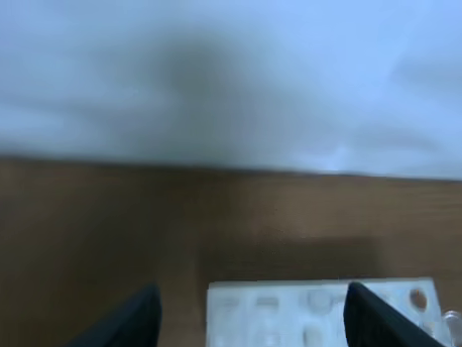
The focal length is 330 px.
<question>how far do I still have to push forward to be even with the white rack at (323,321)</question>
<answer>9.9cm.</answer>
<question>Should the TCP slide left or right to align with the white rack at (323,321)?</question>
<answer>Right.</answer>
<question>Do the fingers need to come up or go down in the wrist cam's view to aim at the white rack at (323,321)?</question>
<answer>Down.</answer>
